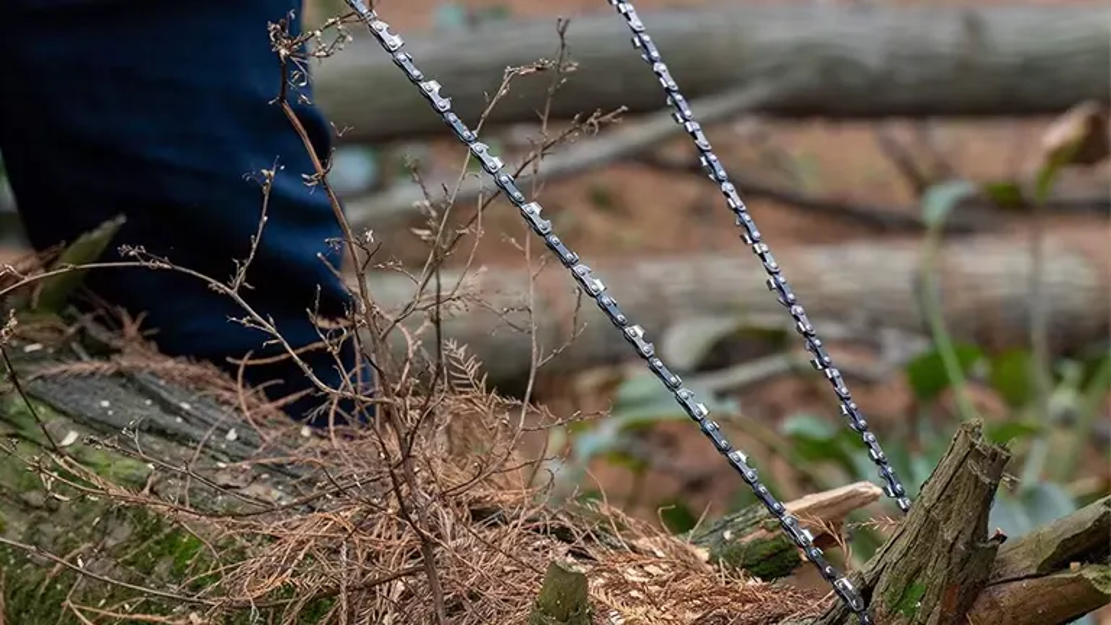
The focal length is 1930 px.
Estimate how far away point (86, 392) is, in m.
0.936
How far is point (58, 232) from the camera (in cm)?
101.6
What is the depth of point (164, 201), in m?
0.973
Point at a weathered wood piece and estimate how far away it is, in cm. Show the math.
Location: (767, 537)
Opposite edges: (708, 557), (881, 492)
Size in pixels = √((881 − 708)² + (557 − 492)²) = 185 px
Physical size ≈ 8.0 cm
Distance from the camera = focal length × physical size / size in pixels = 1930 × 8.0 / 185 = 83.5 cm
